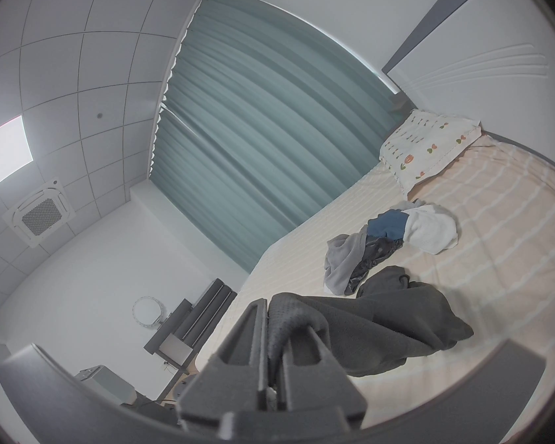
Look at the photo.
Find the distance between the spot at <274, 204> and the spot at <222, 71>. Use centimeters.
Roughly 164.3 centimeters.
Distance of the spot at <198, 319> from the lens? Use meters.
Approximately 2.341 meters.
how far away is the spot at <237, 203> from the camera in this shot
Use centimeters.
Approximately 233.7 centimeters.
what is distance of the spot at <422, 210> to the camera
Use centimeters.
I'd say 40.8 centimeters.
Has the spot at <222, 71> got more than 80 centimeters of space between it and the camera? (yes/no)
Yes.
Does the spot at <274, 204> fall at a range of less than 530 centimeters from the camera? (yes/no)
Yes.
